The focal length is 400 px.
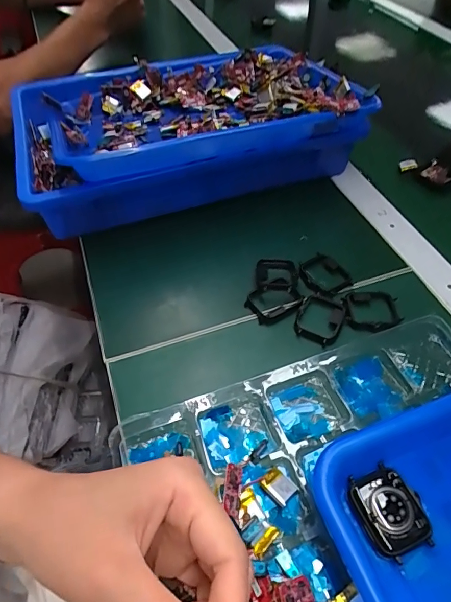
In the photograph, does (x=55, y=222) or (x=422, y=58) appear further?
(x=422, y=58)

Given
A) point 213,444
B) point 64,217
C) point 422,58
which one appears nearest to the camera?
point 213,444

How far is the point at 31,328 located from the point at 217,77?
570mm

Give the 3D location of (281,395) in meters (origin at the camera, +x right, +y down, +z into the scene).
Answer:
(0.042, 0.070, 0.301)

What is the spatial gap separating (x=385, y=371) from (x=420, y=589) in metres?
0.142

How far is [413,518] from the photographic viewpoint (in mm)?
228

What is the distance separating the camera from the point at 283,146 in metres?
0.400

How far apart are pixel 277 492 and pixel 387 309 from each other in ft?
0.629

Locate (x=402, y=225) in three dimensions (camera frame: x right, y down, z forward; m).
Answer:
(0.186, -0.079, 0.426)

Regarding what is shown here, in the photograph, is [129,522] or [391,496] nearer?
[129,522]

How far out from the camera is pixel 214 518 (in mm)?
169

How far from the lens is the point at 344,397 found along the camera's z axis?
0.986 ft

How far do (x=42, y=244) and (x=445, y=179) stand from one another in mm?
923

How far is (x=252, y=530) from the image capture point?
23.7 centimetres

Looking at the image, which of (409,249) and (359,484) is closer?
(359,484)

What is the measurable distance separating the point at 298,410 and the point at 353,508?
7.4cm

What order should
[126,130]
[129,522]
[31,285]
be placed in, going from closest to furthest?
[129,522]
[126,130]
[31,285]

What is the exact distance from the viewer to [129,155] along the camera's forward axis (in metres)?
0.347

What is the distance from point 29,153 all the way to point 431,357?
44.2cm

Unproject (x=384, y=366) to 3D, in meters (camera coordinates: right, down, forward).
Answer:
(0.126, 0.052, 0.319)

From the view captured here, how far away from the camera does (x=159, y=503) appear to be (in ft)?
0.555

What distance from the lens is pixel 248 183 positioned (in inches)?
17.00

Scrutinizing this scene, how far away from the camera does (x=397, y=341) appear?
0.326 metres
